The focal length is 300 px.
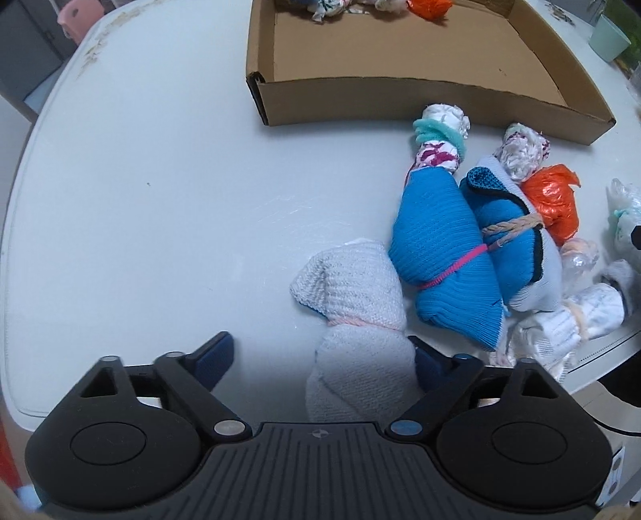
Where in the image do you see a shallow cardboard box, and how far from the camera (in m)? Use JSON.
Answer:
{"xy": [400, 100], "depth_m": 0.153}

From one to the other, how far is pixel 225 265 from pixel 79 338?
0.422 ft

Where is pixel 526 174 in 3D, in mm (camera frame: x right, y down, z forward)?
(123, -57, 135)

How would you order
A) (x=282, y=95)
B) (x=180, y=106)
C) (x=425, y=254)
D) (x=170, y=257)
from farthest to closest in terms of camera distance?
(x=180, y=106) → (x=170, y=257) → (x=282, y=95) → (x=425, y=254)

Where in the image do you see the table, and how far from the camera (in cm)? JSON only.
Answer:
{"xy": [140, 199], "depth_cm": 18.0}

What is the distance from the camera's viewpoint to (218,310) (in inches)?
6.41

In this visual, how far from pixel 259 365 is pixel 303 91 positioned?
0.507ft

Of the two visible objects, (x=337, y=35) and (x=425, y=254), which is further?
(x=337, y=35)

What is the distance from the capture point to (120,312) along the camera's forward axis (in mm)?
164

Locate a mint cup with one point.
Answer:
[609, 38]

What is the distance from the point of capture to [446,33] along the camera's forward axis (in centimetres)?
19.6

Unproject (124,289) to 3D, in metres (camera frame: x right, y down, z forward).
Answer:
(-0.126, 0.012, 0.167)

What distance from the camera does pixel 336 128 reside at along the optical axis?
0.604ft

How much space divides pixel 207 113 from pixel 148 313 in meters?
0.15

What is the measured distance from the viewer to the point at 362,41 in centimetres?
19.0

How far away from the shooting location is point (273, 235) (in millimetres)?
172

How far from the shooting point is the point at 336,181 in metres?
0.18

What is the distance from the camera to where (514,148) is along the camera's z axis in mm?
133

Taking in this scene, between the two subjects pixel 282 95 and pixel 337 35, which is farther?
pixel 337 35

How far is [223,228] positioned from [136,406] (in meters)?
0.13
